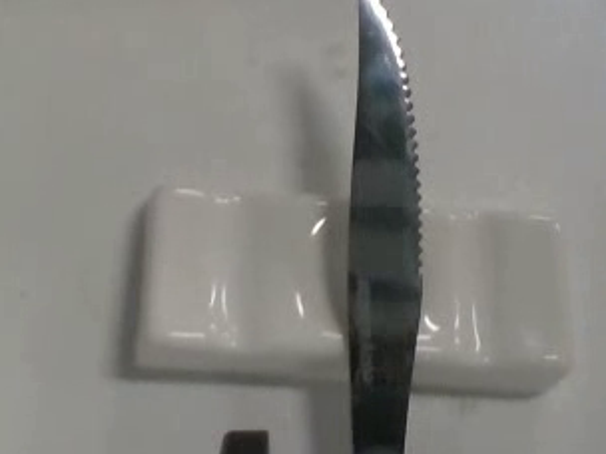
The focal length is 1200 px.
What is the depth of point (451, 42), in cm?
32.2
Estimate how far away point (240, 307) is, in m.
0.276
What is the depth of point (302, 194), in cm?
30.5
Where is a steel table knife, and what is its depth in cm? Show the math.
Position in the image: (383, 220)
Edges: (347, 293), (421, 293)
Apparent span = 421 - 347 = 74 px
Real span ≈ 1.7 cm
Depth = focal length · real span / apparent span = 1200 · 1.7 / 74 = 27.6 cm
